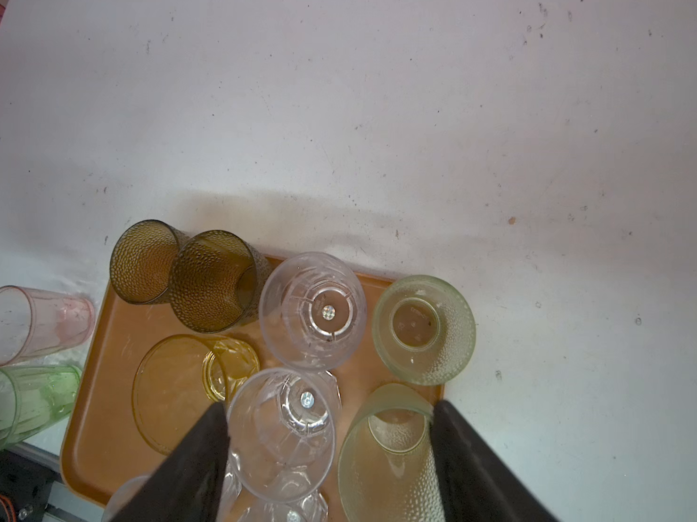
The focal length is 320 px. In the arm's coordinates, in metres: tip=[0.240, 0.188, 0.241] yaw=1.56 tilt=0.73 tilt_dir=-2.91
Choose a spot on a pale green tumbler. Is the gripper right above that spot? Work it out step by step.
Pale green tumbler: at (384, 461)
Spot straight below the gripper: (370, 349)
Error right in the picture ≈ 0.011 m
Error up in the picture ≈ -0.074 m
Picture right, in the arm's axes = (cos(yaw), sin(yaw)) = (cos(1.56), sin(1.56)) = (0.011, 1.000)
Picture up, in the arm's axes = (-sin(yaw), cos(yaw)) = (-1.000, 0.011)
Move = error right × picture right + error up × picture up = 0.011 × (0.011, 1.000) + (-0.074) × (-1.000, 0.011) = (0.074, 0.010) m
Target = tip + move = (0.240, 0.188) + (0.074, 0.010) = (0.314, 0.198) m
Length of the move = √(0.074² + 0.010²) = 0.075 m
Lined up (within 0.02 m)? 0.075 ≥ 0.02, so no
